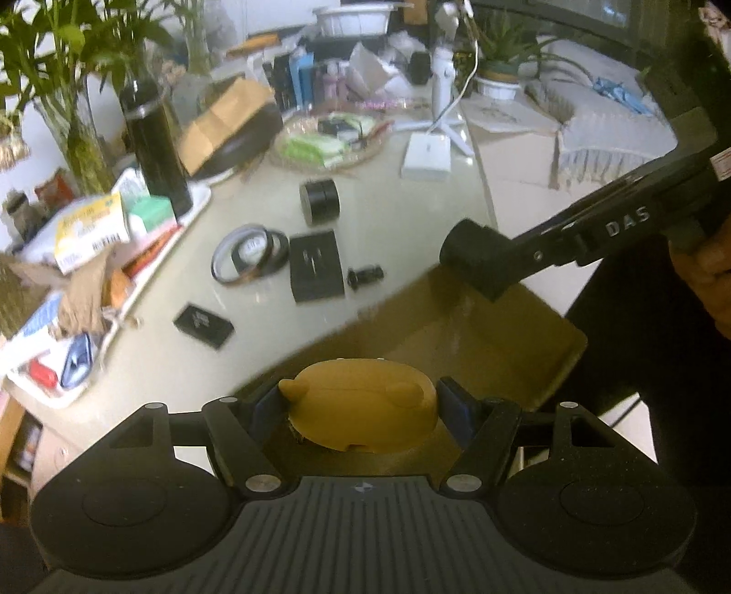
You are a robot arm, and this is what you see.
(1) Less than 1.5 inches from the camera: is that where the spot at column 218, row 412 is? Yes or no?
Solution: No
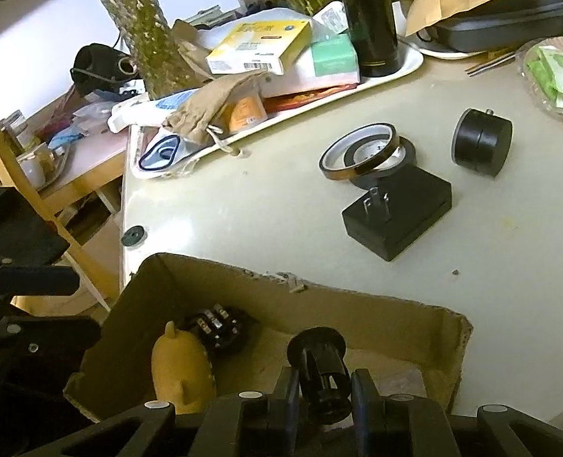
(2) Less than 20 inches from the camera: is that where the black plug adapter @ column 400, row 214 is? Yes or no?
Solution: Yes
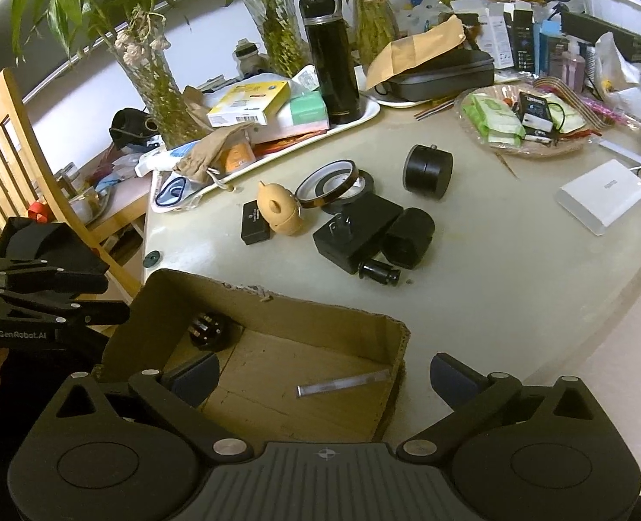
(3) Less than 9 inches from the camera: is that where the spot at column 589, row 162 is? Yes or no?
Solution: No
